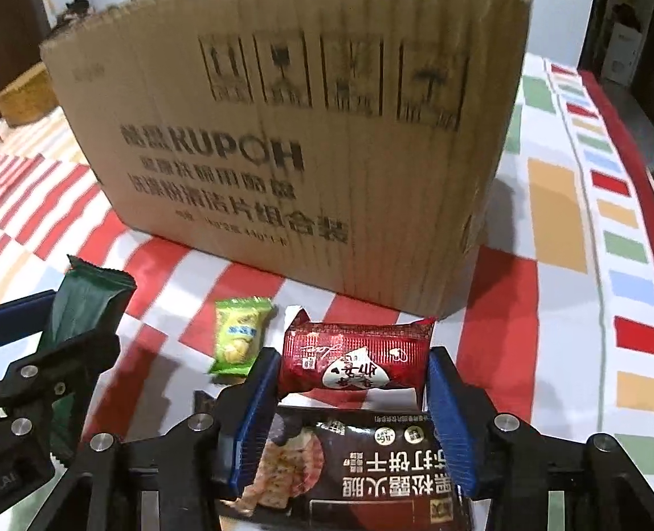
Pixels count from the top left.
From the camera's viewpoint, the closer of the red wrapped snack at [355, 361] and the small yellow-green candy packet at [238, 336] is the red wrapped snack.
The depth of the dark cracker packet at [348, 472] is 12.1 centimeters.
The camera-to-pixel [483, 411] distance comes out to 7.6 centimeters.
